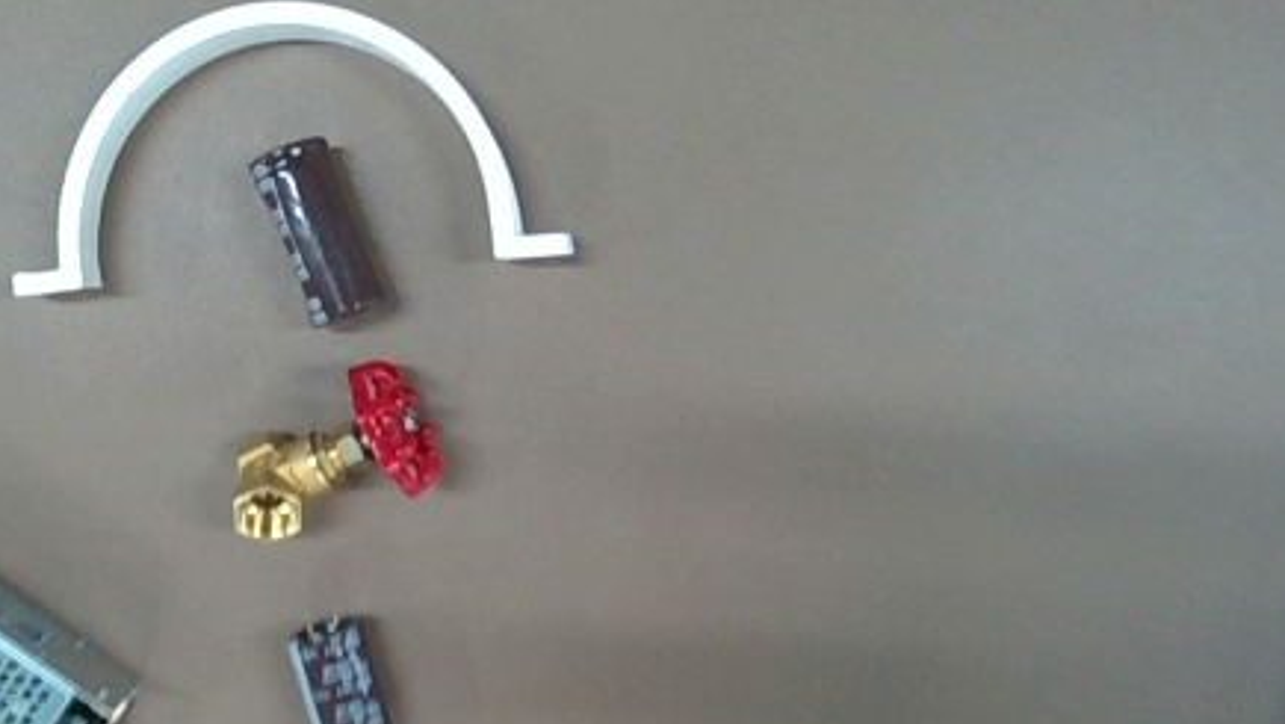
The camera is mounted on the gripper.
How far is it from the red handwheel located at x=397, y=429 over to the small dark terminal block located at x=341, y=684 in mm? 102 millimeters
Before I do anything, I need to know how wide the electrolytic capacitor is. I need it in mm. 27 millimeters
Before I go further, how long is the electrolytic capacitor in mm? 62 millimeters
distance from camera to the electrolytic capacitor in mm? 395 millimeters
